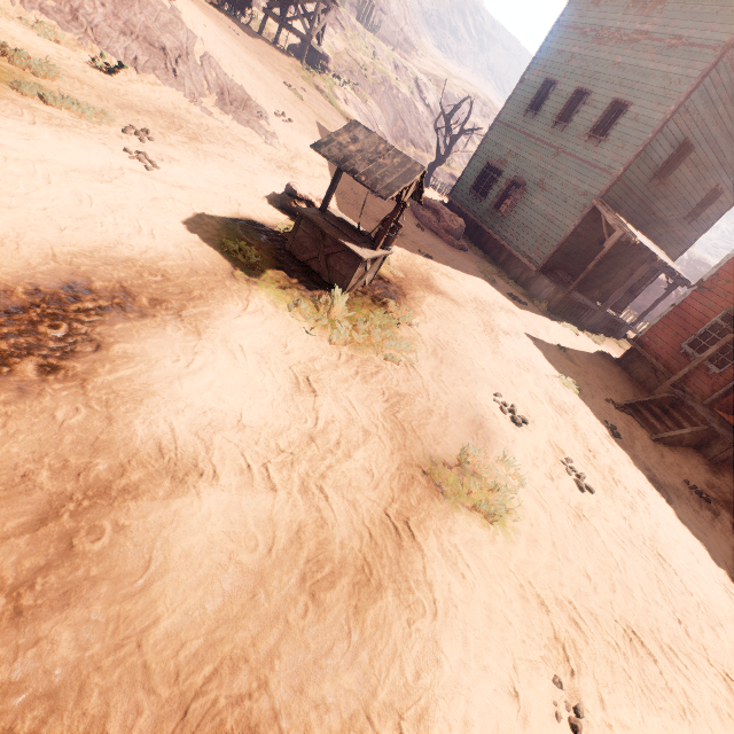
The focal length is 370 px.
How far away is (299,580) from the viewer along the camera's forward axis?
104 inches

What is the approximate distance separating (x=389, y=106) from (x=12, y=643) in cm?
4092

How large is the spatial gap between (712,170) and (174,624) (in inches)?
856

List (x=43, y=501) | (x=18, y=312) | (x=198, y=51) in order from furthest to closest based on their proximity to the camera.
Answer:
1. (x=198, y=51)
2. (x=18, y=312)
3. (x=43, y=501)

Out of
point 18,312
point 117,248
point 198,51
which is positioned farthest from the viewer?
point 198,51

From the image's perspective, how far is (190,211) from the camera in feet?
20.1

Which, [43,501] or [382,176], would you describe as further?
[382,176]

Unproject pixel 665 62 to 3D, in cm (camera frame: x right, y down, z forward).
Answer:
(1023, -1043, 1257)

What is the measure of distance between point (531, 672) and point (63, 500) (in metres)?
3.66

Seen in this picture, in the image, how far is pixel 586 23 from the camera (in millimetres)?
15156

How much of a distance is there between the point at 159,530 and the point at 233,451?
2.76 ft

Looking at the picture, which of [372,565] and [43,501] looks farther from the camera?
[372,565]

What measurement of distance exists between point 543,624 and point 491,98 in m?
87.3

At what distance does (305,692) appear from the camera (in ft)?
7.15

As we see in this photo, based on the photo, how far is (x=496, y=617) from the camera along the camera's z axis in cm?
314

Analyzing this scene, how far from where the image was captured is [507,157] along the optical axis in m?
17.6

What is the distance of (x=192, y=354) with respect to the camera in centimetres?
379

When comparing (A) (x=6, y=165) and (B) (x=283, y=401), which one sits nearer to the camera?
(B) (x=283, y=401)

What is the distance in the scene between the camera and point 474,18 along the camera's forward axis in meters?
76.1

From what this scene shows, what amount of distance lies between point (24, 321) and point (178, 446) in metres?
1.74

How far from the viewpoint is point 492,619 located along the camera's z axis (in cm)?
312

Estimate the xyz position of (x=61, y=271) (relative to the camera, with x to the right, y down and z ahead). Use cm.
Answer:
(-313, -98, 376)

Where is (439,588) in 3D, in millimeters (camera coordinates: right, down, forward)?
(611, 1862, 3080)
